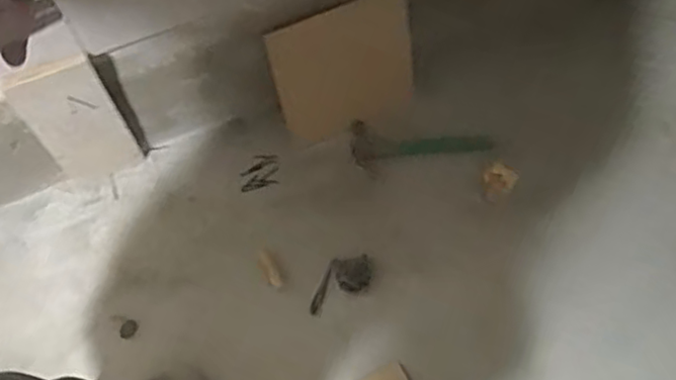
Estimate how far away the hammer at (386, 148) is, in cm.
144.6
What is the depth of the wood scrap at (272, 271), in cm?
135.8
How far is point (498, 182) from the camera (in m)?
1.339
